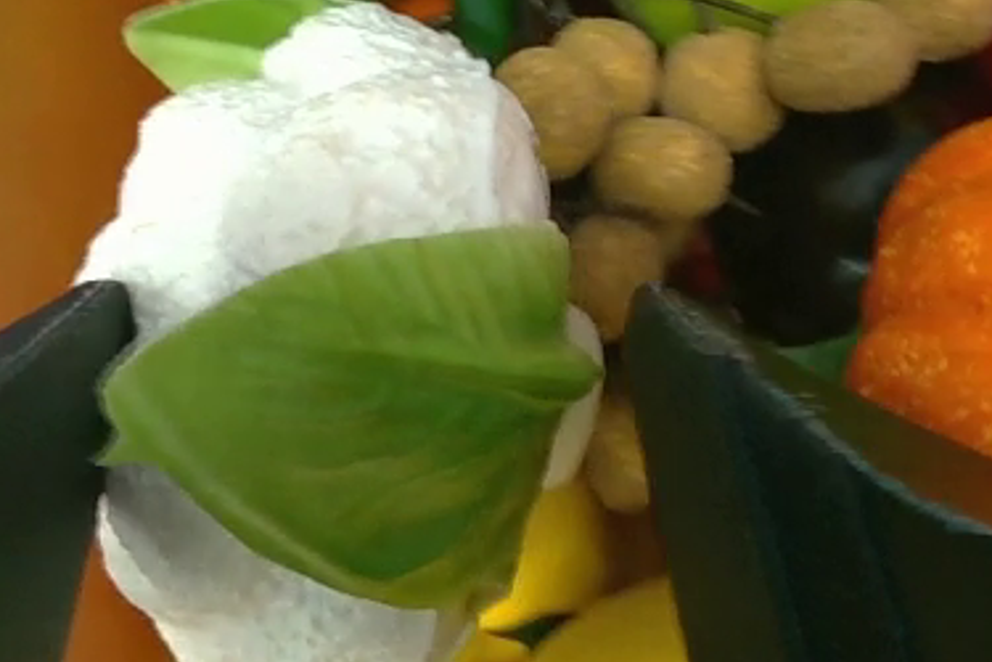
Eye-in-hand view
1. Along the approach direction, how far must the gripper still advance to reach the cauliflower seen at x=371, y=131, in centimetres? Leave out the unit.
1.1
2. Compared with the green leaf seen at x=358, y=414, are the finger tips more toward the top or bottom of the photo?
top
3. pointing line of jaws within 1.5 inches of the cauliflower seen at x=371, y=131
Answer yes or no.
yes
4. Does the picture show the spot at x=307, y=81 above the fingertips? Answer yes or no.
yes
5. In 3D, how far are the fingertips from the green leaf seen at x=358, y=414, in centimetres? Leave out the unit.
3.5
